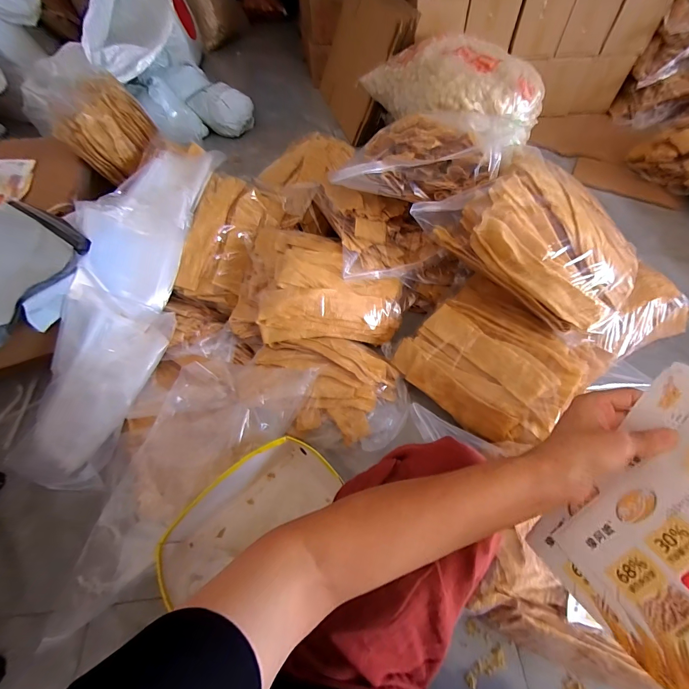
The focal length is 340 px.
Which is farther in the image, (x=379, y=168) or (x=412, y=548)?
(x=379, y=168)

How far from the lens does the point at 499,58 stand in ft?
3.20

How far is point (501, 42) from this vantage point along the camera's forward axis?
1.24 meters

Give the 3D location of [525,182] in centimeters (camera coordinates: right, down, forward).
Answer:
(38.3, -34.4, 68.8)

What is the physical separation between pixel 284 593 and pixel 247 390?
1.965ft

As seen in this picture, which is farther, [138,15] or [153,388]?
[138,15]

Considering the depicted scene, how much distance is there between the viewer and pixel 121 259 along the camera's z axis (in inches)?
32.28

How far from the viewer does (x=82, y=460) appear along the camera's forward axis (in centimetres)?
79.9

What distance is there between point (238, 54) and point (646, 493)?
2.56 metres

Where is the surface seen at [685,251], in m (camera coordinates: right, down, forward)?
(1.149, -0.316, 1.087)

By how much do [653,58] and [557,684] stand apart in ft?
7.07

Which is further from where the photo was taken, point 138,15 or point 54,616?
point 138,15

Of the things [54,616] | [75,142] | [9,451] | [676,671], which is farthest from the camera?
[75,142]

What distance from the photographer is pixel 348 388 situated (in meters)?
0.82

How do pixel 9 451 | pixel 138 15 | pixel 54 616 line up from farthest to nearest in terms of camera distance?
pixel 138 15
pixel 9 451
pixel 54 616

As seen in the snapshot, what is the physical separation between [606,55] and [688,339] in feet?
4.14

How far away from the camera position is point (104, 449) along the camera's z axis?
0.80 m

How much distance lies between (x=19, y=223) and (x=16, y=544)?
0.76 meters

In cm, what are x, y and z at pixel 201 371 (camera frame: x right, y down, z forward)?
(-33.3, 6.0, 81.7)

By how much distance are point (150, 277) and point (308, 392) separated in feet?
1.61

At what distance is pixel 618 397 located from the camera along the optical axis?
0.30m

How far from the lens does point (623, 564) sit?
0.28 meters

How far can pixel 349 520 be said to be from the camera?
300mm
